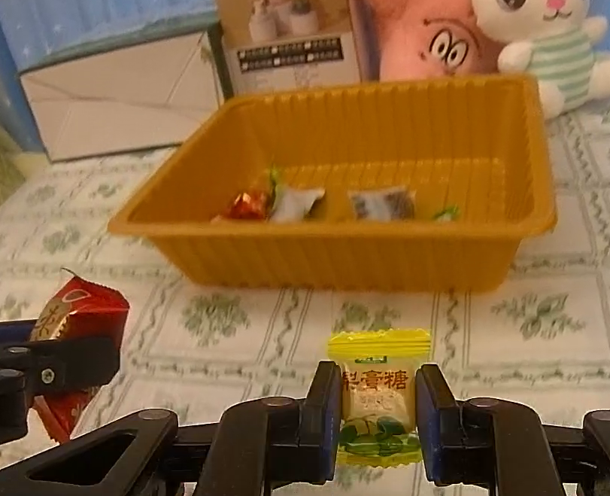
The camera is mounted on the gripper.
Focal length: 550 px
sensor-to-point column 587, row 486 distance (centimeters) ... 7.6
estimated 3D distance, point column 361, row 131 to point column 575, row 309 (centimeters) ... 24.4
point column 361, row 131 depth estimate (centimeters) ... 46.9
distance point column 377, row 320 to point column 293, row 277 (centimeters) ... 6.2
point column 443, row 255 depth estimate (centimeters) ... 30.2
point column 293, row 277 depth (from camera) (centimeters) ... 35.9
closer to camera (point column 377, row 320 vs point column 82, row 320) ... point column 82, row 320
